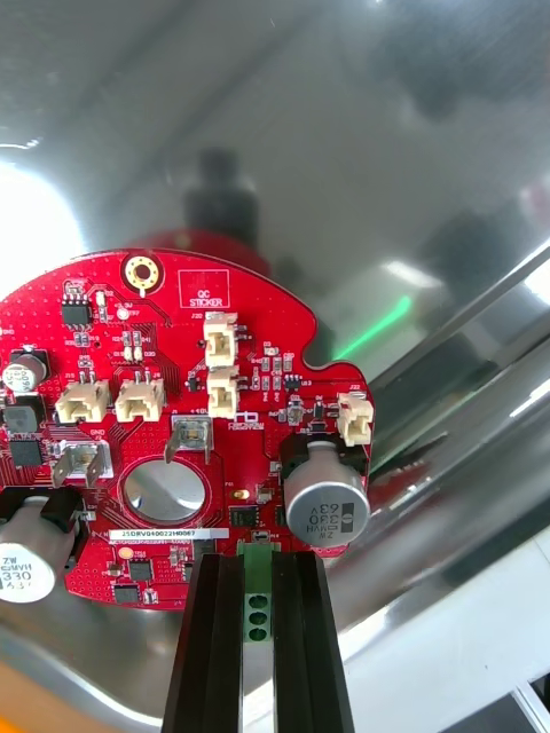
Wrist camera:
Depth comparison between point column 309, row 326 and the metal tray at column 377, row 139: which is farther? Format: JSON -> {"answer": "metal tray at column 377, row 139"}
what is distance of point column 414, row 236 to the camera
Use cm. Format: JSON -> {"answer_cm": 12.9}
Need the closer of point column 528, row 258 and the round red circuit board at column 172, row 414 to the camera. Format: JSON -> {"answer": "round red circuit board at column 172, row 414"}
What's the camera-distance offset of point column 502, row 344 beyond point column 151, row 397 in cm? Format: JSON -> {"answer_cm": 4.7}
